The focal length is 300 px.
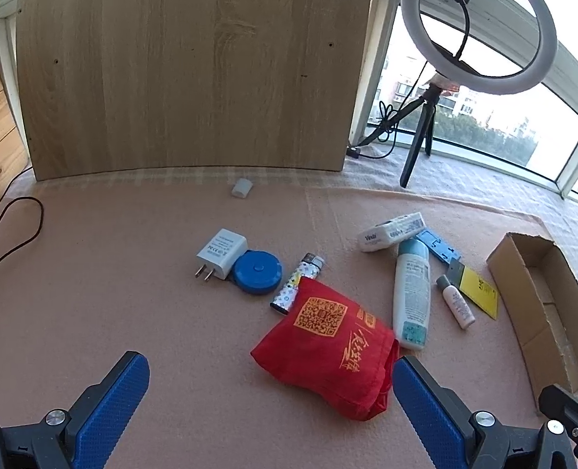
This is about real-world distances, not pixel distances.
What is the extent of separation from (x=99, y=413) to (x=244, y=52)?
42.1cm

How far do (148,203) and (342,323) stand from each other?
298 mm

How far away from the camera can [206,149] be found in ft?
1.398

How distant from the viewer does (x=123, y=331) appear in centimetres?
24.0

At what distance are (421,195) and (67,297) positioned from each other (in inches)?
21.18

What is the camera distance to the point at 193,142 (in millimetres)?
415

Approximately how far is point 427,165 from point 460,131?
0.624 ft

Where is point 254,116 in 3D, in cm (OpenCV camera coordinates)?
(-4.8, -17.5, 40.8)

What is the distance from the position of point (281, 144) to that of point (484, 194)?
0.458 m

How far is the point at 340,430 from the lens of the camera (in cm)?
20.7

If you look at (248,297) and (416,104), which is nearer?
(248,297)

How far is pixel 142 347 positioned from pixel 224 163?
0.303m

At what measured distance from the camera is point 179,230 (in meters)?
0.341

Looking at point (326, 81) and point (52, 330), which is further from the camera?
point (326, 81)

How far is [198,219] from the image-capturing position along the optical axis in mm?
358

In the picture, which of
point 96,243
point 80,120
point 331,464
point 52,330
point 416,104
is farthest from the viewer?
point 416,104

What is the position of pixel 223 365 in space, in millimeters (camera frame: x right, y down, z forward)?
(-58, 115, 237)

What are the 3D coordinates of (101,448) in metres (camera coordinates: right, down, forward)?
(-0.054, 0.060, 0.055)

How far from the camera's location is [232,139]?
1.389 ft

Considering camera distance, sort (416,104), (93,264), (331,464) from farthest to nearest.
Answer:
(416,104), (93,264), (331,464)

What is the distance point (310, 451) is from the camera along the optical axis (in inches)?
7.57

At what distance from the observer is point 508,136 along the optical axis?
0.630m

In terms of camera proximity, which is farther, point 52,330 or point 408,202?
point 408,202
